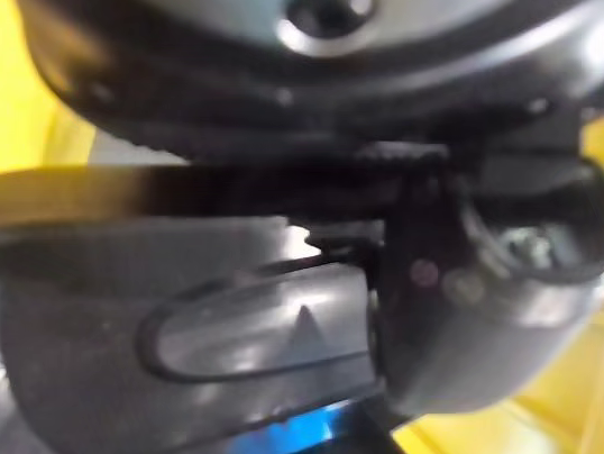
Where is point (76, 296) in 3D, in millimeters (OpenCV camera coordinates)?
(-42, 13, 62)

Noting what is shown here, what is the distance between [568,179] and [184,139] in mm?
67

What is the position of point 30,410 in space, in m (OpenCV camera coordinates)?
(-0.054, 0.036, 0.065)

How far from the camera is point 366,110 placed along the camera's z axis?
0.056 meters

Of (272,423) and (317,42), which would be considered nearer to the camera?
(317,42)

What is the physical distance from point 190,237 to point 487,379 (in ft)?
0.229

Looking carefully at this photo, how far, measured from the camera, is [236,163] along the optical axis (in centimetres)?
6.5

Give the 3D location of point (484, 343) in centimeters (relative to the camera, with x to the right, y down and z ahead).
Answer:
(3.6, 2.3, 6.4)

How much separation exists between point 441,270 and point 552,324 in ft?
0.081

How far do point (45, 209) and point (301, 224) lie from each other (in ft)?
0.148

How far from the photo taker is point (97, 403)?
66 millimetres

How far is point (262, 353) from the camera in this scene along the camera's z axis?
0.233ft

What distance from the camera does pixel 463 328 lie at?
63mm

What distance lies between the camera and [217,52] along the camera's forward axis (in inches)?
2.13

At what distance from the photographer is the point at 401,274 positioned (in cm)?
6.7

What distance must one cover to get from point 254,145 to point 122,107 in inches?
0.90

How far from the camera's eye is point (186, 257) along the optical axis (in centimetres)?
6.4

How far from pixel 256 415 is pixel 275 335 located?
0.066 feet

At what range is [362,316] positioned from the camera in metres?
0.074

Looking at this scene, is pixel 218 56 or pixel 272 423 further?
pixel 272 423
